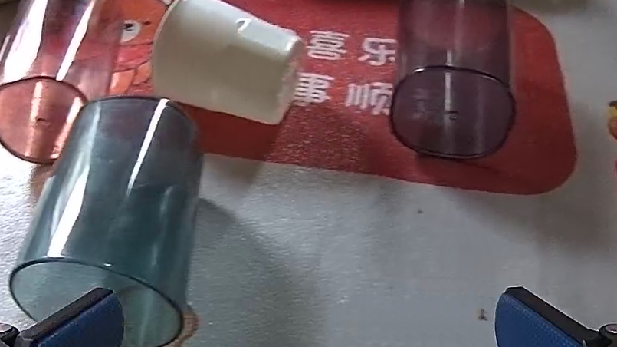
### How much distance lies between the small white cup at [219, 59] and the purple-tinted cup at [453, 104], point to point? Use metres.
0.116 metres

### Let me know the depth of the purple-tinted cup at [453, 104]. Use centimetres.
26.7 centimetres

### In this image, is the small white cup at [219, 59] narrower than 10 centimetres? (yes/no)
yes

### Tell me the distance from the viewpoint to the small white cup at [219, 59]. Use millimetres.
279 millimetres

